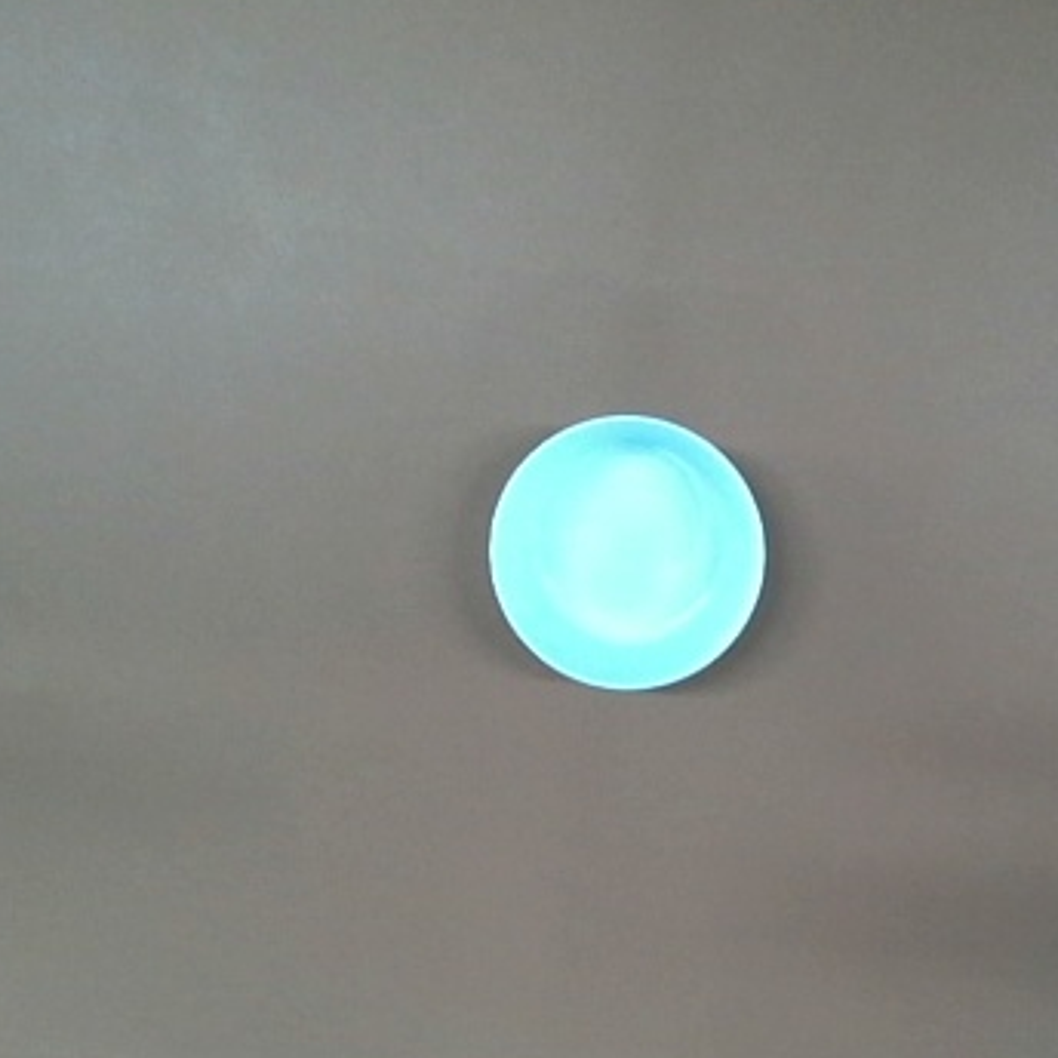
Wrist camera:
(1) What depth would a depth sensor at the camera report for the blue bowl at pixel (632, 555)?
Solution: 0.559 m
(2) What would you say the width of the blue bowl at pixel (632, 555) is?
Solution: 0.123 m
